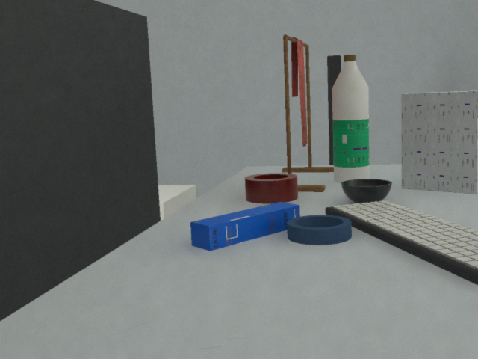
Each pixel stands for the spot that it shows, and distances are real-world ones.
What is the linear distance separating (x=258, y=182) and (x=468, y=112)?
457 millimetres

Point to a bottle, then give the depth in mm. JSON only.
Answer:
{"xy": [350, 123], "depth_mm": 1361}

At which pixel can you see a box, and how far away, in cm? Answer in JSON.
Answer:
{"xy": [242, 225], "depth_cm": 87.8}

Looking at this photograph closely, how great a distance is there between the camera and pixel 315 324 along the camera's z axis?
55.8cm

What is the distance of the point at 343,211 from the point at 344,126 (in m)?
0.419

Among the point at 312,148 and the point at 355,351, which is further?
the point at 312,148

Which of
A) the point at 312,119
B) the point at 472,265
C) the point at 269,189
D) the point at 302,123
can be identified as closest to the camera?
the point at 472,265

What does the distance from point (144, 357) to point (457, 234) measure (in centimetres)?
50.4

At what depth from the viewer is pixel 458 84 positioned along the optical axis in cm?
342.3

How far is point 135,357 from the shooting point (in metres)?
0.505

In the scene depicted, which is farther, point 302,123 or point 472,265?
point 302,123

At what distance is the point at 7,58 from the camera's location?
111.8 centimetres

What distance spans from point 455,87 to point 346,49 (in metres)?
0.777

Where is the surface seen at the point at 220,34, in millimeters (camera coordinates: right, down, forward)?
(-144, -1146, 4454)

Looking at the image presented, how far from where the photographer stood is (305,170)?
5.282 feet

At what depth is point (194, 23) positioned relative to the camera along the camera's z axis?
15.088 feet

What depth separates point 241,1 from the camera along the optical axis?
168.87 inches

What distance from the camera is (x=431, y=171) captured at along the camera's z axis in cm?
123.5

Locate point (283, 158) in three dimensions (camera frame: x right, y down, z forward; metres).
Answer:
(0.336, -0.155, 4.268)
